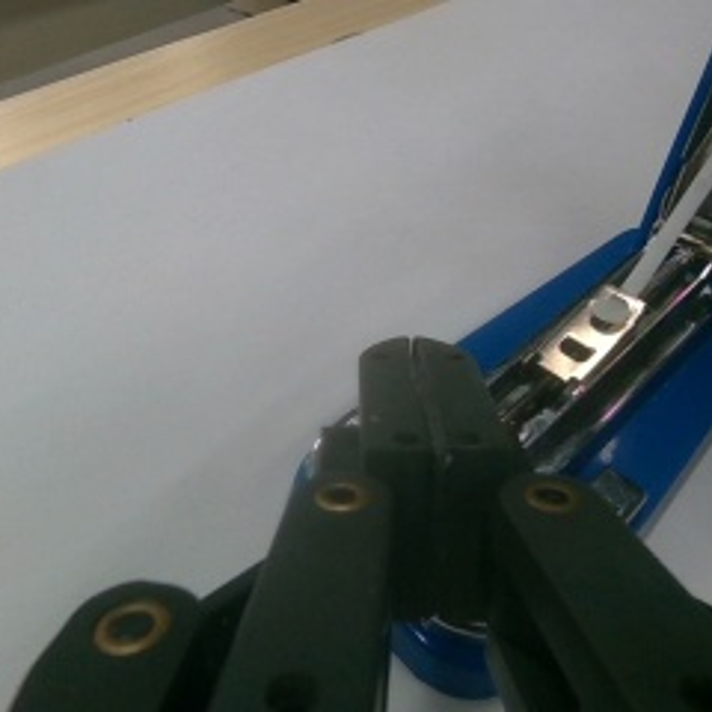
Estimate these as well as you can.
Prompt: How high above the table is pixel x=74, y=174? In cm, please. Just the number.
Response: 0.0

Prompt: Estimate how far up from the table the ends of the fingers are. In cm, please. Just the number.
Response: 3.4

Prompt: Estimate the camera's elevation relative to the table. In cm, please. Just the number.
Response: 12.3

